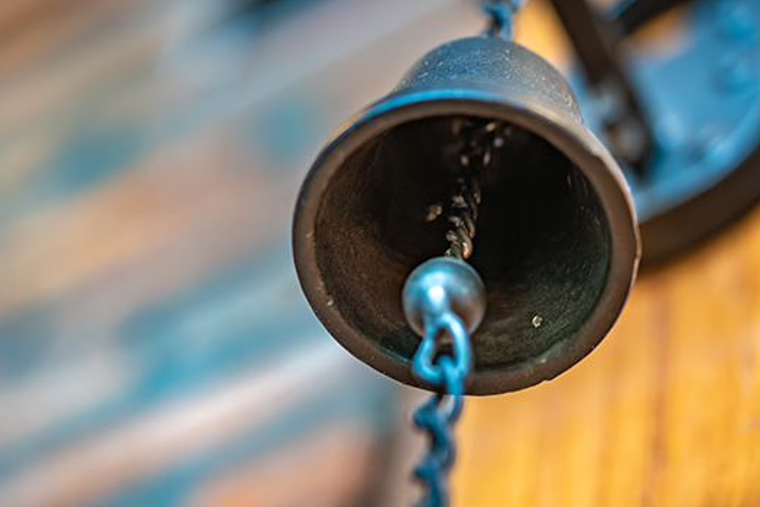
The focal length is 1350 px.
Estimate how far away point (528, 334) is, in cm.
28.5
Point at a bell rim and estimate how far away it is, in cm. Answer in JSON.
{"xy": [529, 122], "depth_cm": 26.4}
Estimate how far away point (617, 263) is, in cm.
26.9
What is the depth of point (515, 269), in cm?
30.6
